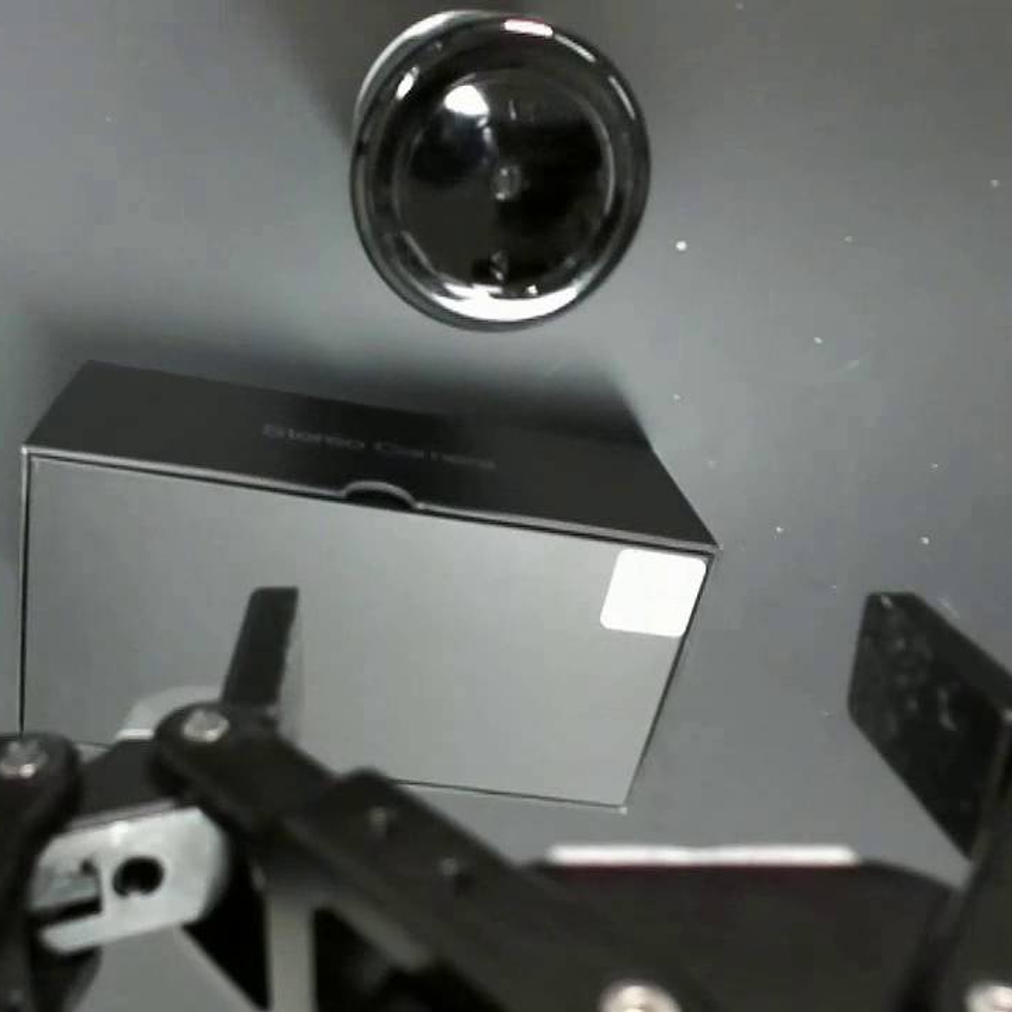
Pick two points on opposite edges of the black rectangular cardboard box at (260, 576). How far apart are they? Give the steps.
Actual span: about 19.4 cm
Edges: (25, 543), (684, 637)
Span in the image = sqrt((684 - 25)^2 + (637 - 543)^2) = 666 px
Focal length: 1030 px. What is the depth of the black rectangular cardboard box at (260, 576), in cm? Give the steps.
Depth = focal length * actual span / span in the image = 1030 * 19.4 / 666 = 30.0 cm
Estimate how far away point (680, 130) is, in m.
0.318
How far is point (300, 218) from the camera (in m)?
0.327
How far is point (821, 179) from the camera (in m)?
0.326
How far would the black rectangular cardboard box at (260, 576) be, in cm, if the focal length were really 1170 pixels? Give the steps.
Depth = focal length * actual span / span in the image = 1170 * 19.4 / 666 = 34.1 cm
